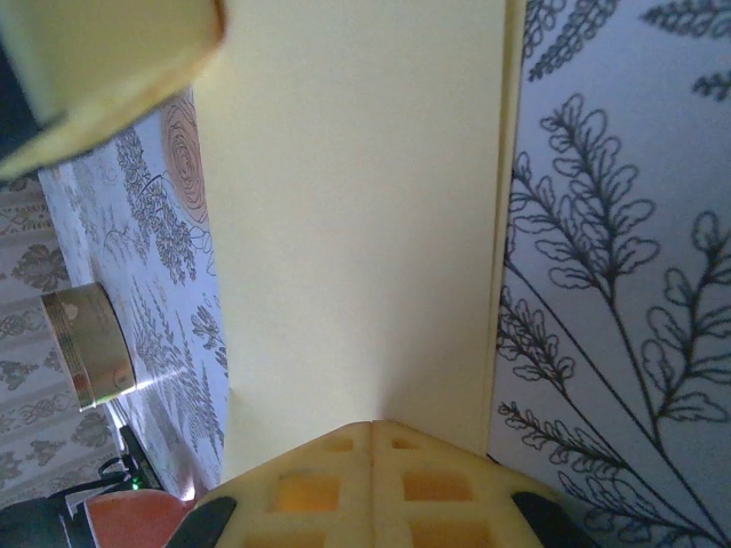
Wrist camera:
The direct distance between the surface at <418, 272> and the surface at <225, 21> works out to 3 inches.
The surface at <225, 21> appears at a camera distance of 4 inches.
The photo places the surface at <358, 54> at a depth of 3 inches.
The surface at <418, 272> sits 3 inches from the camera.
